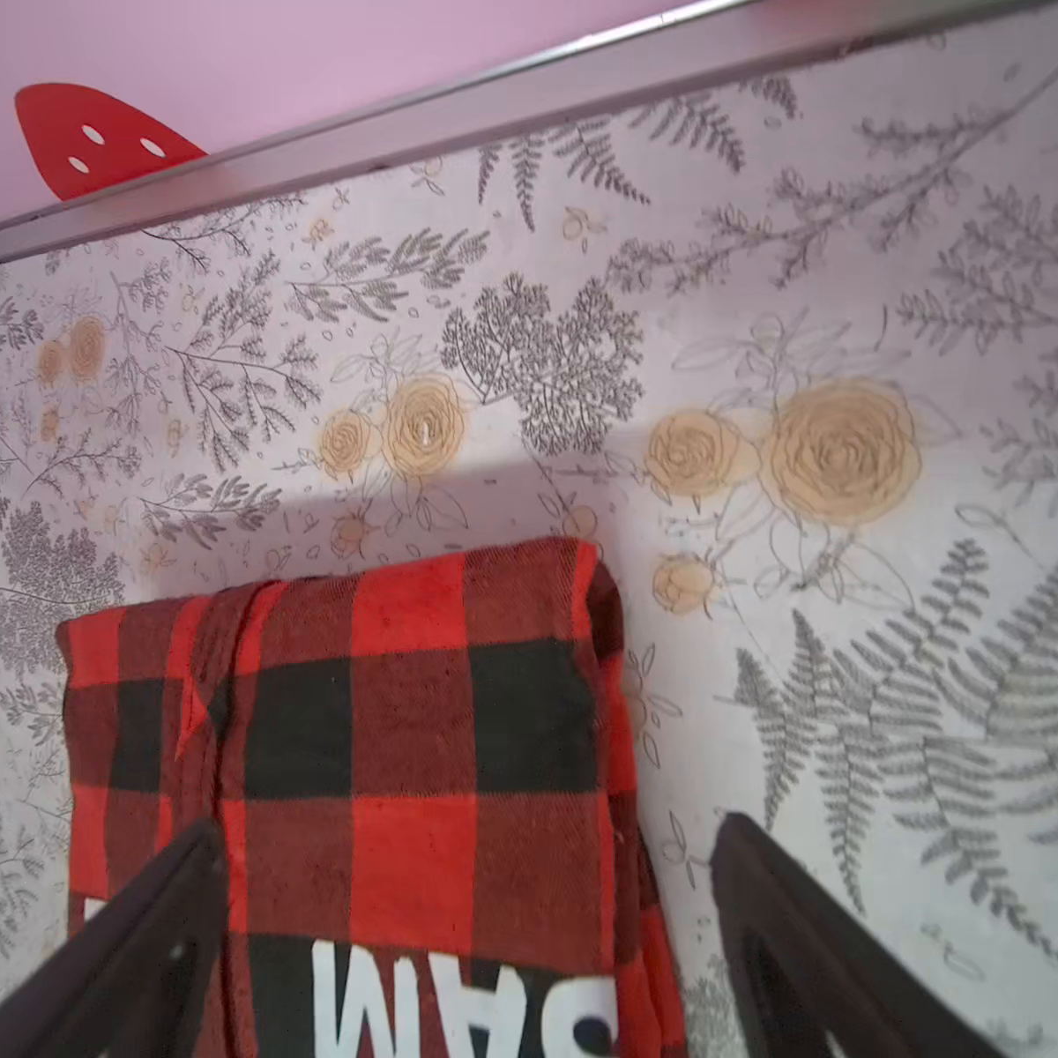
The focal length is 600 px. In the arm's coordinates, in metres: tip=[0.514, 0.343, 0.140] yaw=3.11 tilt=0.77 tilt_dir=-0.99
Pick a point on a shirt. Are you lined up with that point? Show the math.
Shirt: pixel (365, 733)
Spot straight below the gripper: (600, 752)
Error right in the picture ≈ -0.074 m
Error up in the picture ≈ 0.000 m
Picture right, in the arm's axes = (cos(yaw), sin(yaw)) = (cos(3.11), sin(3.11)) = (-1.000, 0.032)
Picture up, in the arm's axes = (-sin(yaw), cos(yaw)) = (-0.032, -1.000)
Move = error right * picture right + error up * picture up = -0.074 * (-1.000, 0.032) + 0.000 * (-0.032, -1.000) = (0.074, -0.002) m
New position = tip + move = (0.514, 0.343) + (0.074, -0.002) = (0.588, 0.341) m
Distance to move = sqrt(0.074^2 + (-0.002)^2) = 0.074 m
Lined up (within 0.02 m)? 0.074 >= 0.02, so no
